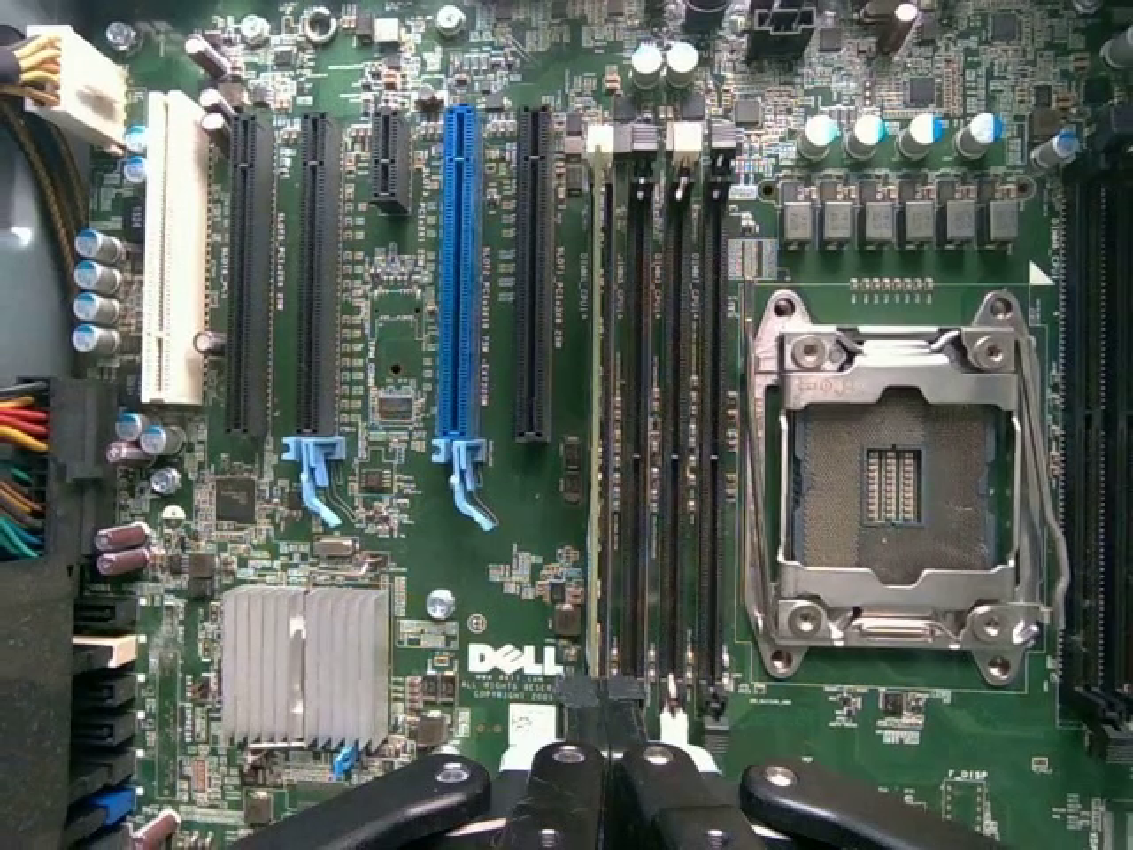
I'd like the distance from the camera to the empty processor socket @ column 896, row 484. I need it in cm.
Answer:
18.6
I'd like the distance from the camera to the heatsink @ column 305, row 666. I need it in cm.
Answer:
19.2
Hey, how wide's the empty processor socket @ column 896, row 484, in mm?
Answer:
49
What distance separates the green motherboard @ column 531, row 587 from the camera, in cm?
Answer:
19.5
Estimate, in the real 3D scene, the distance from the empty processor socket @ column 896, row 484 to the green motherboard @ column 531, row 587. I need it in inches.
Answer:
4.1
